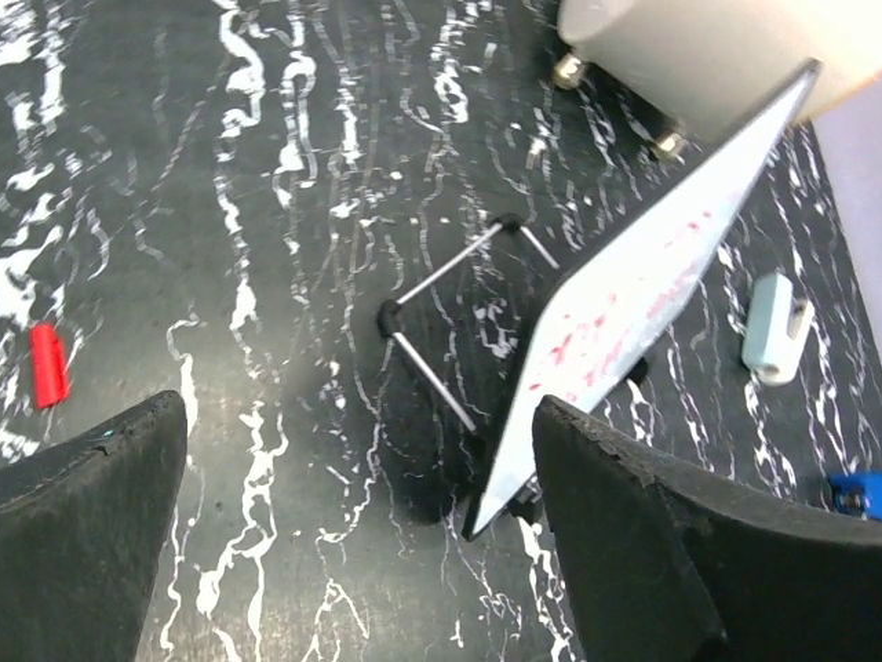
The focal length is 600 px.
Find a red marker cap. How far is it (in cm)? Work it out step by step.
Location: (47, 364)
Opposite edges: (45, 322), (53, 405)
Size in pixels = sqrt((53 - 45)^2 + (405 - 322)^2) = 83 px
Real size ≈ 4.3 cm
Depth = focal length * real size / size in pixels = 600 * 4.3 / 83 = 31.1 cm
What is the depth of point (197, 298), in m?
0.351
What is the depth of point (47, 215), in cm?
32.6
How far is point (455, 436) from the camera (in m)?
0.403
